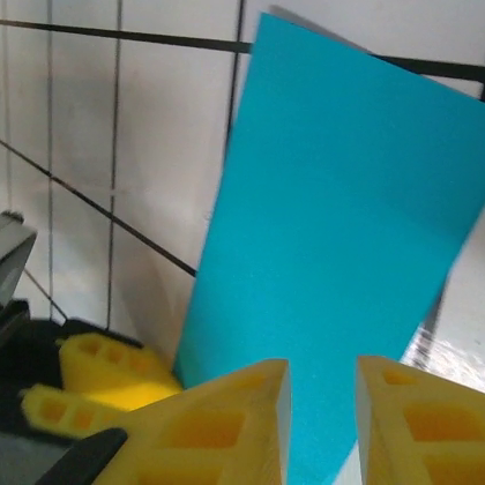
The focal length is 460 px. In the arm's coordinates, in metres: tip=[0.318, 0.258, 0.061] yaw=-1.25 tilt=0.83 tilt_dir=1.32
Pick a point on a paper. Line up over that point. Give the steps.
Paper: at (347, 244)
Going straight down, the gripper lands at: (436, 326)
Error right in the picture ≈ -0.031 m
Error up in the picture ≈ 0.022 m
Picture right, in the arm's axes = (cos(yaw), sin(yaw)) = (cos(-1.25), sin(-1.25)) = (0.315, -0.949)
Picture up, in the arm's axes = (-sin(yaw), cos(yaw)) = (0.949, 0.315)
Move = error right × picture right + error up × picture up = -0.031 × (0.315, -0.949) + 0.022 × (0.949, 0.315) = (0.011, 0.036) m
Target = tip + move = (0.318, 0.258) + (0.011, 0.036) = (0.329, 0.294) m
Distance to move = √(0.011² + 0.036²) = 0.038 m
Lined up already (within 0.02 m)? 0.038 ≥ 0.02, so no
